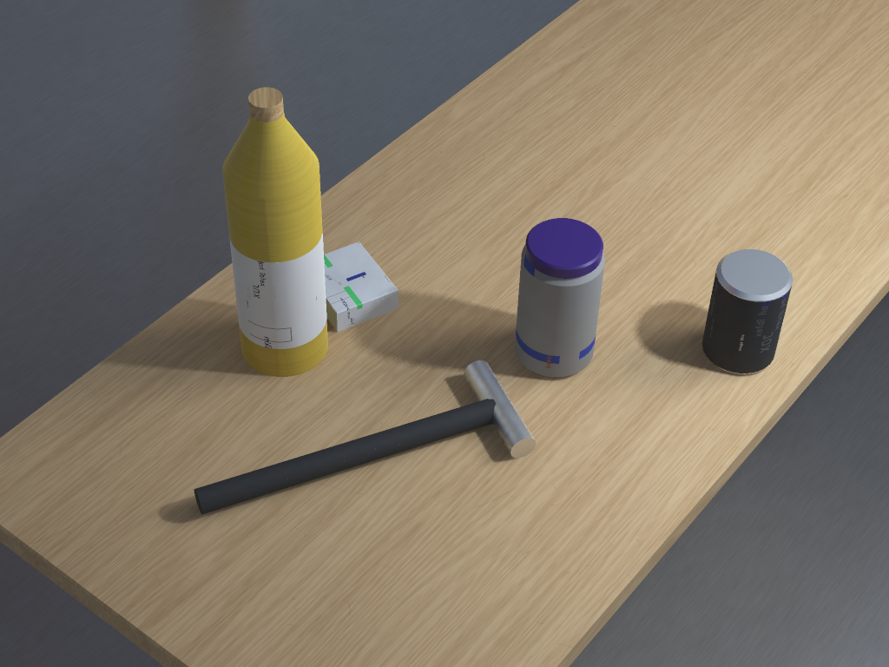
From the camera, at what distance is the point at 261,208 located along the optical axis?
138.7 centimetres

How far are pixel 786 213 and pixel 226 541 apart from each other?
29.40 inches

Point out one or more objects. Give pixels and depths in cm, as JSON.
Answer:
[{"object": "box", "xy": [356, 287], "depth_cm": 159.6}, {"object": "bottle", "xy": [276, 241], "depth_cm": 141.6}]

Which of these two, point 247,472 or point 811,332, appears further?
point 811,332

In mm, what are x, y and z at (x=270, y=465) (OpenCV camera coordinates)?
(-161, 123, 1432)

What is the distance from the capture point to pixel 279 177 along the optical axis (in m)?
1.374

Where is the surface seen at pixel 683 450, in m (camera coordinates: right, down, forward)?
(0.230, 0.112, 1.485)

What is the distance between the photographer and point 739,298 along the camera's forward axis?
58.46 inches

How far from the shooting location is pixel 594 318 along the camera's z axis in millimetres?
1509

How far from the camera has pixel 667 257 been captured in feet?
5.510

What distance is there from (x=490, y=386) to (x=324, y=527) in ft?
0.723

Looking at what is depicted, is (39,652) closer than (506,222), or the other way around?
(506,222)

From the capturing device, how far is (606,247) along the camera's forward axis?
168.8cm

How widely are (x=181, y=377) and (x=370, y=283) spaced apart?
0.711 ft

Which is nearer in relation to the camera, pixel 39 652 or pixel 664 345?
pixel 664 345

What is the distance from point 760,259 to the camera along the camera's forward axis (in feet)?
4.975

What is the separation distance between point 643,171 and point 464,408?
1.471 ft

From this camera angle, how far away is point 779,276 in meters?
1.499
